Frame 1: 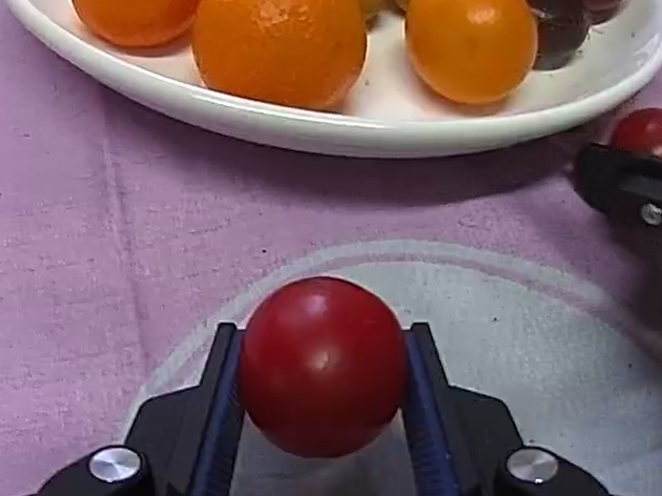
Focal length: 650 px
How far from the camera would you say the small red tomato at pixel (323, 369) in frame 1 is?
0.101m.
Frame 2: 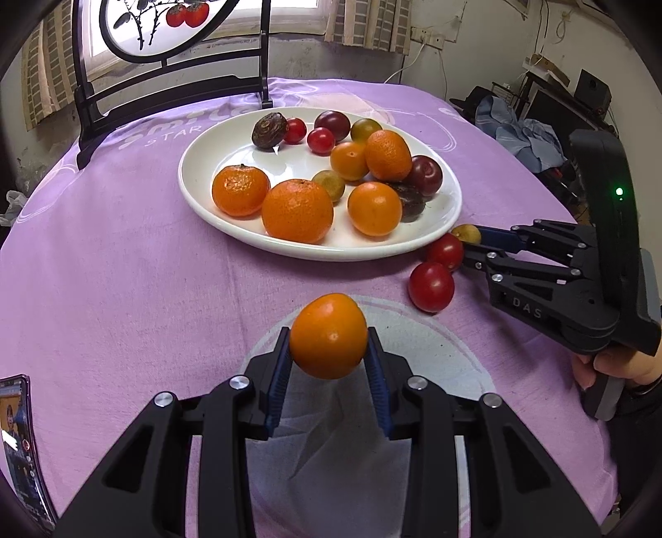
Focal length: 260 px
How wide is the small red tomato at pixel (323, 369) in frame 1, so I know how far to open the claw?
0.029m.
